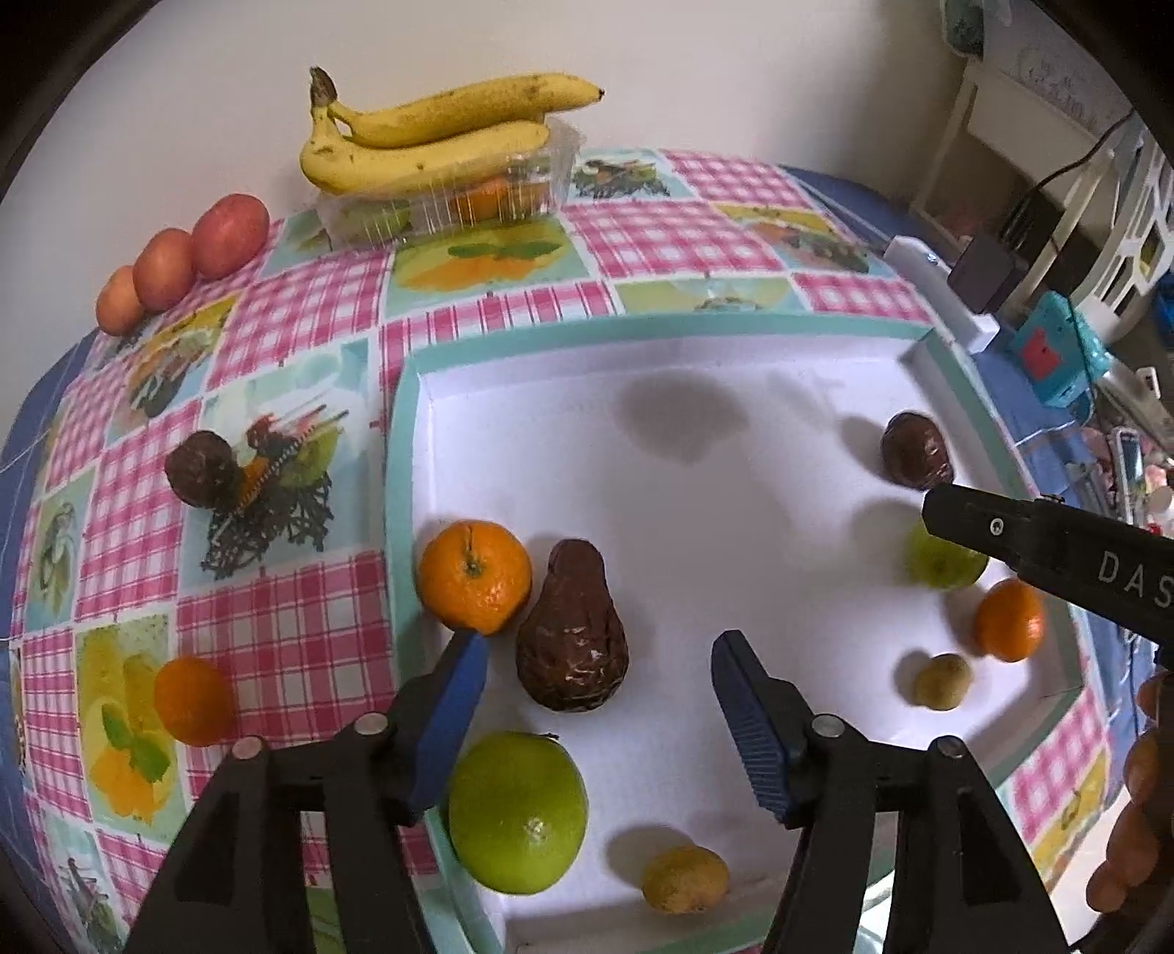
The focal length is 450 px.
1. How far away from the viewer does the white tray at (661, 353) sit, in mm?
Its depth is about 194 millimeters.
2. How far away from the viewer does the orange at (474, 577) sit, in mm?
Its depth is about 126 millimeters.
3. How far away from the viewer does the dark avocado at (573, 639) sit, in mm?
Its depth is about 120 millimeters.
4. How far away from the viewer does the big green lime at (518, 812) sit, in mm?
Its depth is about 95 millimeters.
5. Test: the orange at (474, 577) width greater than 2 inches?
no
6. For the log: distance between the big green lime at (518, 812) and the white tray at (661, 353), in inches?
~7.3 inches
